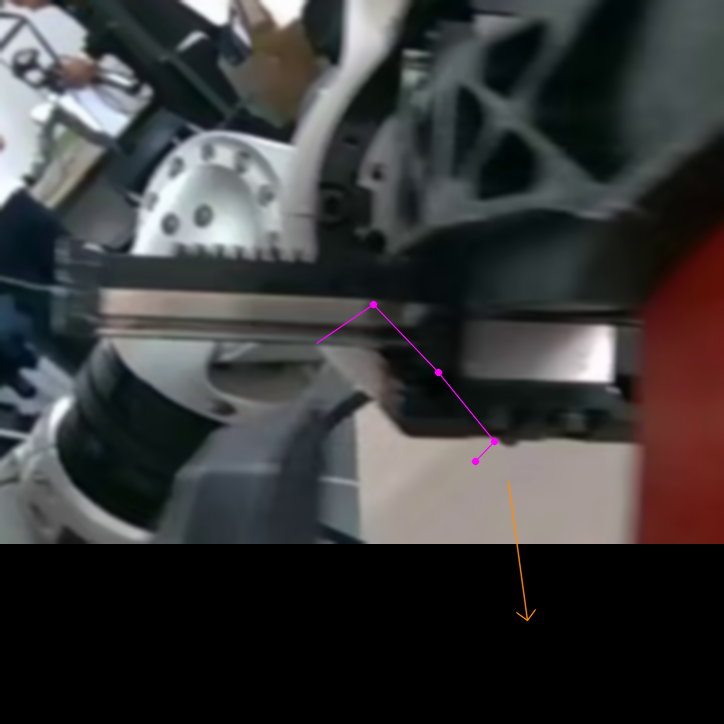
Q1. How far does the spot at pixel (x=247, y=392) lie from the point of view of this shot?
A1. 9.7 inches.

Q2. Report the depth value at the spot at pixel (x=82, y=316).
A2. 4.3 inches.

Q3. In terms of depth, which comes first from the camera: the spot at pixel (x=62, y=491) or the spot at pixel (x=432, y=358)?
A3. The spot at pixel (x=432, y=358).

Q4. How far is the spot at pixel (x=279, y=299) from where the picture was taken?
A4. 4.3 inches.

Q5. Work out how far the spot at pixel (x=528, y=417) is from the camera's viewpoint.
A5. 4.5 inches.

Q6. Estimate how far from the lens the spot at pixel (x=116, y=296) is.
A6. 4.3 inches.

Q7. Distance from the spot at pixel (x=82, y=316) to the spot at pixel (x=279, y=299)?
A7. 0.9 inches.

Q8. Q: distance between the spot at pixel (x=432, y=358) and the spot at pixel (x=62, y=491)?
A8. 7.9 inches.

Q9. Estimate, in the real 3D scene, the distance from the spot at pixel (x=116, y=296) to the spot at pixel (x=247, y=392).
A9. 5.5 inches.

